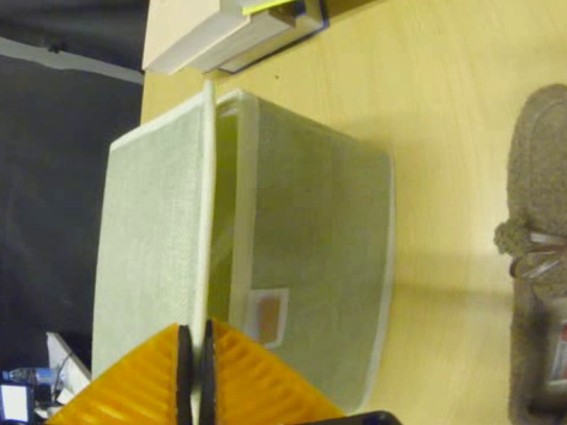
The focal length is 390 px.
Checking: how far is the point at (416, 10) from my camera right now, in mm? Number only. 299
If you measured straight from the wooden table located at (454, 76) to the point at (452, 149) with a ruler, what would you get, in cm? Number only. 7.0
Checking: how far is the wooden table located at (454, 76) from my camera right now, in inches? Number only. 11.0
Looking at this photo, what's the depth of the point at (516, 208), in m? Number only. 0.245
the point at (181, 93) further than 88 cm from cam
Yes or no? No.
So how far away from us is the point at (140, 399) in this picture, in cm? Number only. 8.8
